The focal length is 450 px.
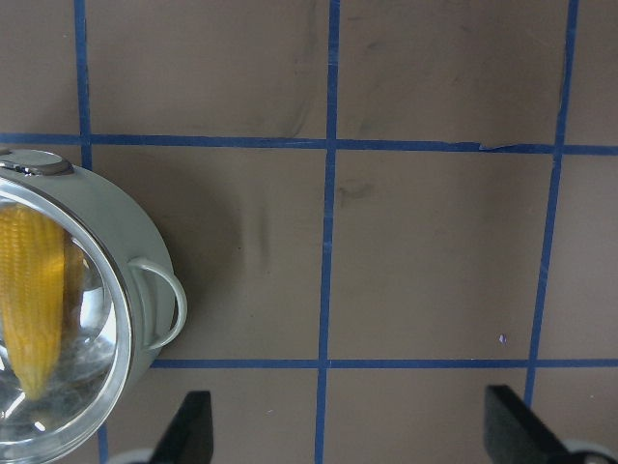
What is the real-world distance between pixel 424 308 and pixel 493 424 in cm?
35.4

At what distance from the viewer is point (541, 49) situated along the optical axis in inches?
17.42

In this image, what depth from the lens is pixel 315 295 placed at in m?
0.477

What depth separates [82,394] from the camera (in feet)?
1.218

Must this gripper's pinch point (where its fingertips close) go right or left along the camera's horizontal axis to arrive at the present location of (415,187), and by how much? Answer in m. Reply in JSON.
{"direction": "right", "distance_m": 0.093}

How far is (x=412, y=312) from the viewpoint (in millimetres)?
485

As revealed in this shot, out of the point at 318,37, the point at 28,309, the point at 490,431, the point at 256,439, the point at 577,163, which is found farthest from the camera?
the point at 256,439

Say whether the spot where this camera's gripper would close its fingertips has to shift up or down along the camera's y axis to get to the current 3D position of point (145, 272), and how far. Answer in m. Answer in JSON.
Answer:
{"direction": "up", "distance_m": 0.025}

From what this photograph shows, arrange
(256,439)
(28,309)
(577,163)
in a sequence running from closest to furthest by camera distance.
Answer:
1. (28,309)
2. (577,163)
3. (256,439)

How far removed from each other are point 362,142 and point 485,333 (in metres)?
0.249

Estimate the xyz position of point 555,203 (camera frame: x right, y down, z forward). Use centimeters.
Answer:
(25.5, -2.7, 47.1)

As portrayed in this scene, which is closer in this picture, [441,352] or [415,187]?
[415,187]

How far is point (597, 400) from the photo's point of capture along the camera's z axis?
51.4 centimetres

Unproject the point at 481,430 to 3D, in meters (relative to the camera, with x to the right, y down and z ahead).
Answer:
(0.192, 0.233, 0.514)

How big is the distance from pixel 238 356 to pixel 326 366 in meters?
0.098

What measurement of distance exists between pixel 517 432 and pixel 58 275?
1.242ft

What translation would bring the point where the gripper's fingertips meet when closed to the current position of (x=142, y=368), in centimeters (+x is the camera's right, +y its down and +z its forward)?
(-15.8, 5.9, 22.0)

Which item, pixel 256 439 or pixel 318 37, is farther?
pixel 256 439

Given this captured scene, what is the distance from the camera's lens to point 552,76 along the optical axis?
44.8 cm

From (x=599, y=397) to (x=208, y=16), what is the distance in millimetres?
593

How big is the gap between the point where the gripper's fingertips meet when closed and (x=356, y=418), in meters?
0.378

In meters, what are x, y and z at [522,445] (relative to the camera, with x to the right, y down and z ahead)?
(0.055, 0.057, 0.118)

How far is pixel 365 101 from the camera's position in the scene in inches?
17.48

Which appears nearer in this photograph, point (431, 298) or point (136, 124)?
point (136, 124)

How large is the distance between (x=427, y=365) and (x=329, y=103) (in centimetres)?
30.2

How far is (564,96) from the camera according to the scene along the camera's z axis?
0.452m

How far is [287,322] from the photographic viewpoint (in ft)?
1.576
